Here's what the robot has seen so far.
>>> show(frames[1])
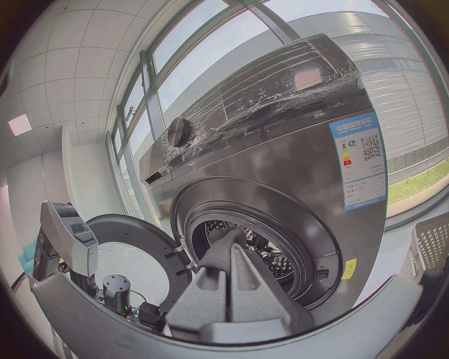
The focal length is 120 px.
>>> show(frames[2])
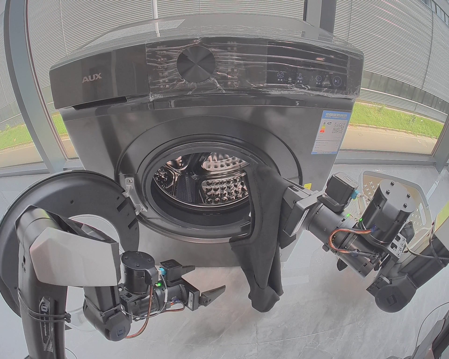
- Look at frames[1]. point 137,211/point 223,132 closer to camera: Point 223,132.
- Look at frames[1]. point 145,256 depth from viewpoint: 298mm.
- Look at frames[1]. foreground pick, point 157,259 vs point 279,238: Point 279,238.
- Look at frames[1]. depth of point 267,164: 157mm.
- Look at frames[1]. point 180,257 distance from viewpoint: 343mm.
